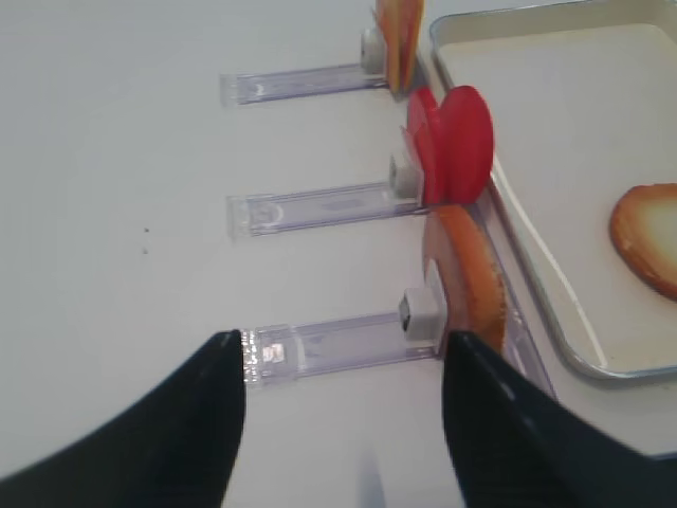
I need to know if pixel (212,217) is closer than 30 inches to the camera. Return a boolean. true
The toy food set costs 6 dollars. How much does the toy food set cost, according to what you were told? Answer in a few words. 6 dollars
How much distance separates the camera from the white counter seen at (128,212)? Reply in plain English. That's 16.0 inches.
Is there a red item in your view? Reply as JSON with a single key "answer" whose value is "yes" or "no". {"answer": "yes"}
The white counter seen at (128,212) is how far from pixel (425,477)? Reply in plain English. About 11.3 inches, straight-line.
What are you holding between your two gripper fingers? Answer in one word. Nothing
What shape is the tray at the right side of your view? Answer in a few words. Rectangular with rounded corners
